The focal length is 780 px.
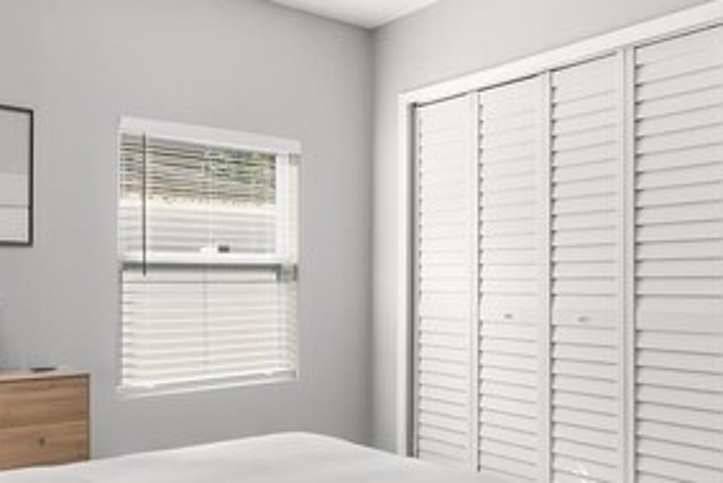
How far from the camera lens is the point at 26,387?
10.8 ft

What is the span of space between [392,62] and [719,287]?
2516 mm

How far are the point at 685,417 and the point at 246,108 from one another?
275cm

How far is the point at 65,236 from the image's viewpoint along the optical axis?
3789 mm

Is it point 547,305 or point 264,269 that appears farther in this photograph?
point 264,269

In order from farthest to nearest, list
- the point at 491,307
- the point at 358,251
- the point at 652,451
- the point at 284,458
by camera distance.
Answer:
the point at 358,251
the point at 491,307
the point at 652,451
the point at 284,458

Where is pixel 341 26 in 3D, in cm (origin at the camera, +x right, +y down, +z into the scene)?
(-9, -127, 479)

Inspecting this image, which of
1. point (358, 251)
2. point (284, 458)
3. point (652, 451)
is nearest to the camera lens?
point (284, 458)

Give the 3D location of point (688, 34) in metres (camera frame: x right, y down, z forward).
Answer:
(1.35, -0.85, 3.11)

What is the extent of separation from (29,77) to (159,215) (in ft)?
2.76

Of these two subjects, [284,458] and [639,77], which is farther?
[639,77]

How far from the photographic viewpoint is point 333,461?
8.00ft

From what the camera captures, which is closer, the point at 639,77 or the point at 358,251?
the point at 639,77

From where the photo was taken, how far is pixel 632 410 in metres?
3.24

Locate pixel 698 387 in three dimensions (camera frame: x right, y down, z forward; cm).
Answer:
(136, 58, 297)

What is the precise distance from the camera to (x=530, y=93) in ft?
12.7

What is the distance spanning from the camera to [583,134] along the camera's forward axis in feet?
11.6

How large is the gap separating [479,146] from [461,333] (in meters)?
1.01

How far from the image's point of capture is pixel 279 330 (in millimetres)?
4508

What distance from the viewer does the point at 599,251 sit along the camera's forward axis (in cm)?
345

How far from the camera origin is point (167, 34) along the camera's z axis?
13.5 feet

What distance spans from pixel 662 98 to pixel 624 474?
162 centimetres

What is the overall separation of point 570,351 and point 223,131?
2133mm
